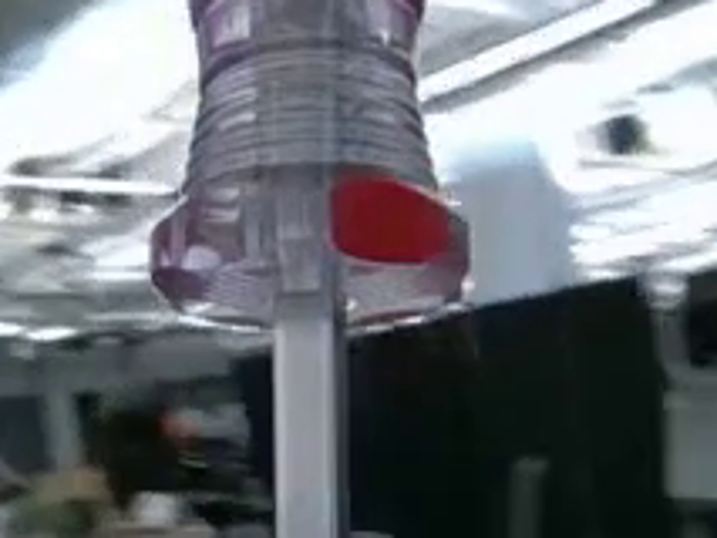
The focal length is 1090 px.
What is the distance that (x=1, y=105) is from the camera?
4222 millimetres

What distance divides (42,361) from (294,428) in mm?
4328

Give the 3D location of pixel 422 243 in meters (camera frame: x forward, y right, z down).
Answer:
(0.102, 0.005, -0.002)

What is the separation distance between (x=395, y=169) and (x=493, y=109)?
4.183 meters

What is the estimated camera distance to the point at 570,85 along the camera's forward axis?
422.2 centimetres

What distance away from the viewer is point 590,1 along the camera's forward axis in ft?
13.205

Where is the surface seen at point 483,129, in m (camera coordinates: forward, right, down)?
(4.221, 0.443, -0.504)

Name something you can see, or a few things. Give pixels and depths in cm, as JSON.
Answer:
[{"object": "red-handled screwdriver", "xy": [304, 112], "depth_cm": 10.3}]

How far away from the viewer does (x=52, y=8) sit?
3.770m

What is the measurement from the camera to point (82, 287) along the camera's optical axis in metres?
4.340

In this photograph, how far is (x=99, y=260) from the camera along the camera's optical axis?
4366mm

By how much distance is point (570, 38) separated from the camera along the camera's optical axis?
162.25 inches

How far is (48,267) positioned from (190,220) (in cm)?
437.8

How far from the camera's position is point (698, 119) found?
4257mm
